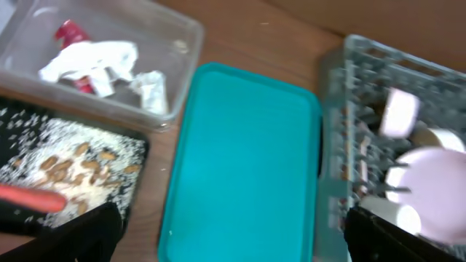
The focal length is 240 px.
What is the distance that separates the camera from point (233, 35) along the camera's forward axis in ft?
1.800

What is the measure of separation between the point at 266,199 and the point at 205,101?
24.0cm

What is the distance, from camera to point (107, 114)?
41.5 centimetres

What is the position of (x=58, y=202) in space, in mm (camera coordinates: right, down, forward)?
(-271, 110, 362)

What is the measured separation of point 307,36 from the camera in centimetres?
61.7

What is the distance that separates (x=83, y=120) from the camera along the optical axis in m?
0.415

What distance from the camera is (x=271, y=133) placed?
0.523m

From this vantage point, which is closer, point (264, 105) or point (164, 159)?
point (164, 159)

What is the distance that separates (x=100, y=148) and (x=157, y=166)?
10.3 cm

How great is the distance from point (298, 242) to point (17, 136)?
54.7 cm

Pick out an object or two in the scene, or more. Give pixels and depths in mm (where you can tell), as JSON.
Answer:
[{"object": "red wrapper", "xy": [69, 32], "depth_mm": 408}, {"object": "clear tub", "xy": [178, 39]}, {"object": "black tray", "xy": [139, 146], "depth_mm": 435}, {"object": "orange carrot", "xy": [29, 198], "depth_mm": 351}]

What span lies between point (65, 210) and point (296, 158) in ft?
1.457

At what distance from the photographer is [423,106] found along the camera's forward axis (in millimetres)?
663

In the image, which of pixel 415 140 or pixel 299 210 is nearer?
pixel 299 210

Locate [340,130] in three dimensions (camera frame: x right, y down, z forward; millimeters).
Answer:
(222, -2, 492)

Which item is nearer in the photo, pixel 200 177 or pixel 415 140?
pixel 200 177

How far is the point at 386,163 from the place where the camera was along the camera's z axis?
0.533m

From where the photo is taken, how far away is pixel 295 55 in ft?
1.946
